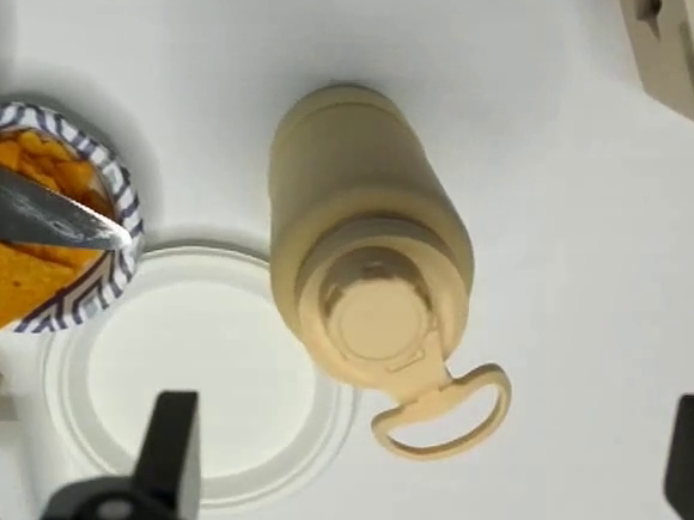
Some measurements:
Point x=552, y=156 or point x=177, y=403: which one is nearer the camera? point x=177, y=403
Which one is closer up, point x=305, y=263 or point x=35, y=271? point x=305, y=263
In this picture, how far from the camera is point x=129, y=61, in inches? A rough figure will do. about 21 inches
